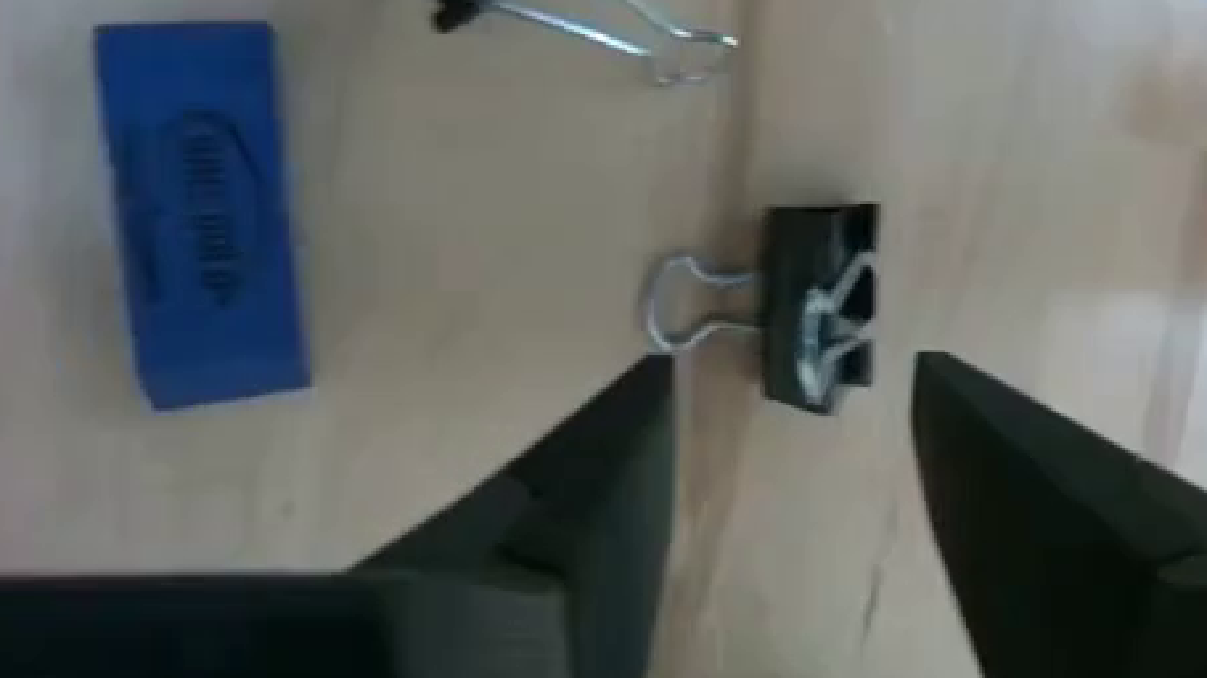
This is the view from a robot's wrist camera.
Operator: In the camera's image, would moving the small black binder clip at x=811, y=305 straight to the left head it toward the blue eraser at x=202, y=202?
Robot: yes
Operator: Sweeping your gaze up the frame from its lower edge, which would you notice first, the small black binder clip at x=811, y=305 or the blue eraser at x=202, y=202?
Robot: the small black binder clip
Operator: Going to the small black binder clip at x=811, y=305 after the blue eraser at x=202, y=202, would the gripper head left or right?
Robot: right
